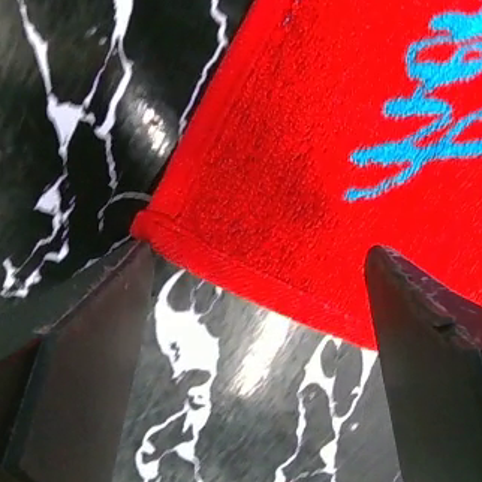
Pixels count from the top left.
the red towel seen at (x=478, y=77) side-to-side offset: right by 6.4cm
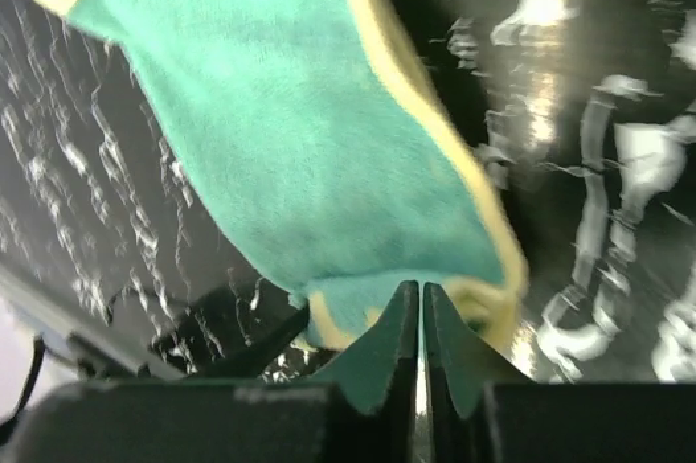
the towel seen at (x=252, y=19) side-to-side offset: left by 5.8cm
